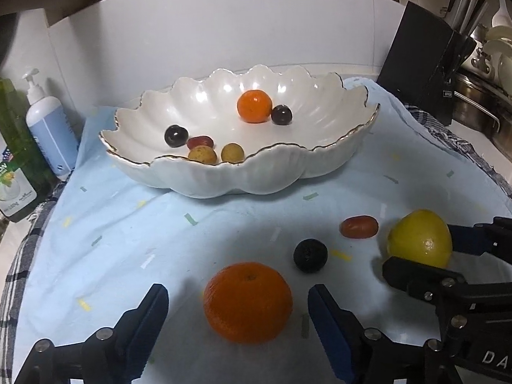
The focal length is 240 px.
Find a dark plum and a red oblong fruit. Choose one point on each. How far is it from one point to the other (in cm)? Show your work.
Dark plum: pixel (310, 255), depth ≈ 14.5 cm
Red oblong fruit: pixel (359, 227), depth ≈ 15.6 cm
Gap across the image ≈ 4.6 cm
Depth gap = 15.6 − 14.5 = 1.1 cm
Distance = √(gap across the image² + depth gap²) = √(4.6² + 1.1²) = 4.7 cm
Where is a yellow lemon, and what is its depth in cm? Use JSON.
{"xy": [420, 238], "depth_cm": 10.8}
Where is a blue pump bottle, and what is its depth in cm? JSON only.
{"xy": [49, 134], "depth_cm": 23.1}
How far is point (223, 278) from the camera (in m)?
0.118
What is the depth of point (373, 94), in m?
0.322
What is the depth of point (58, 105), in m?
0.230
